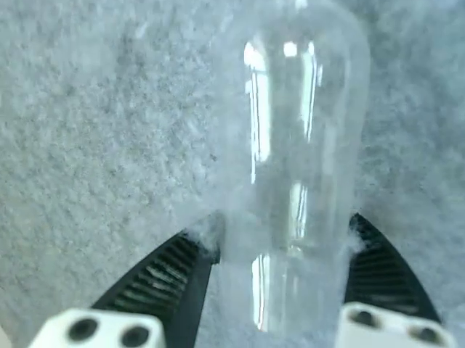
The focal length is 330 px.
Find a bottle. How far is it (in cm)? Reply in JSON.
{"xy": [293, 144], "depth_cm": 11.3}
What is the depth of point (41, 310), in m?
0.234
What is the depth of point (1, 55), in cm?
15.8
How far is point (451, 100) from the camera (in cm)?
9.7
